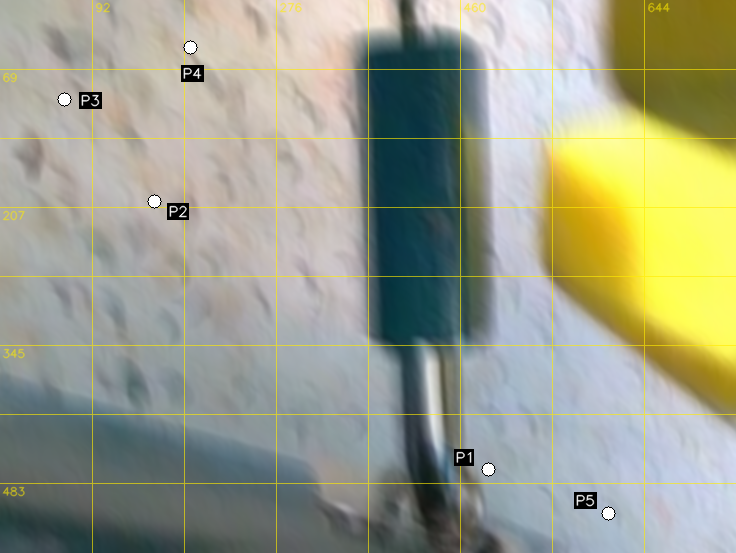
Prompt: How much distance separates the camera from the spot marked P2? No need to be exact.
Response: Roughly 12 cm

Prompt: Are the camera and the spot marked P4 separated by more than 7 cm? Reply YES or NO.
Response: YES

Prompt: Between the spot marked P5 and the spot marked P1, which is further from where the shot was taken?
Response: The spot marked P5

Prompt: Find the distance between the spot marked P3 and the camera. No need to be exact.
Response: Roughly 12 cm

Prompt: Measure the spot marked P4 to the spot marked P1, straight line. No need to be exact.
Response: Roughly 9 cm

